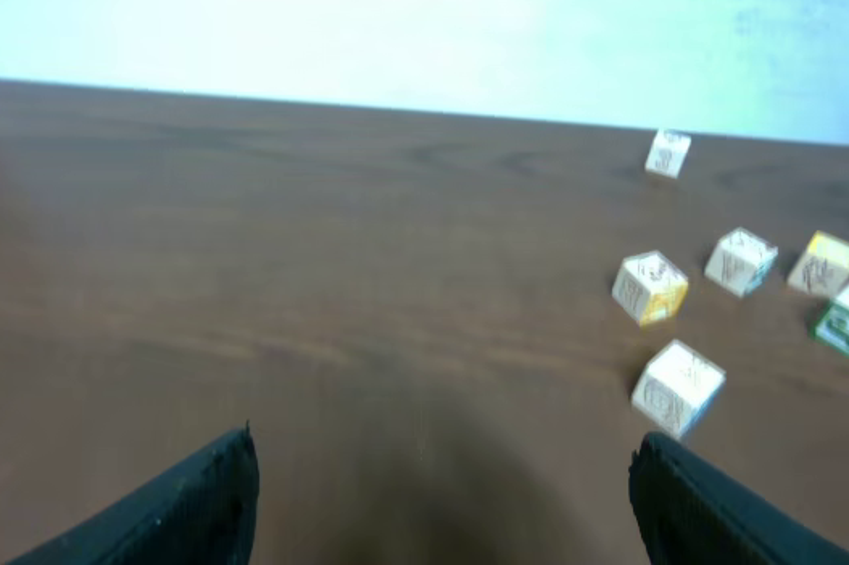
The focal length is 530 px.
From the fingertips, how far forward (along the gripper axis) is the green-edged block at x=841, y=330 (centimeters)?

20.1

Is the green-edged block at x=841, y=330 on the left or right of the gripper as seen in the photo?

right

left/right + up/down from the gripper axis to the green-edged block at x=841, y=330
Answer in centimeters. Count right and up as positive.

24.2, -9.8

